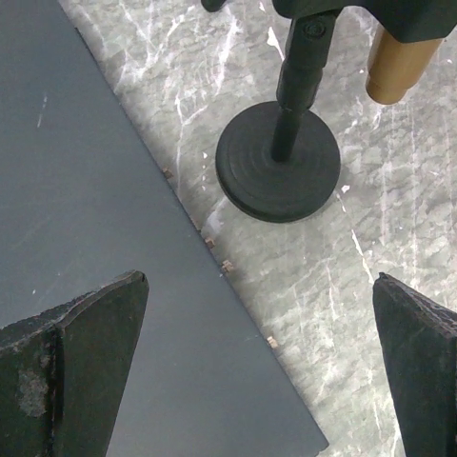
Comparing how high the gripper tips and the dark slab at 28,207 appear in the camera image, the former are lower.
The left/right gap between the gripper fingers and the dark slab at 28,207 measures 7in left.
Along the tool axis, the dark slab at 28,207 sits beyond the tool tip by 5in.
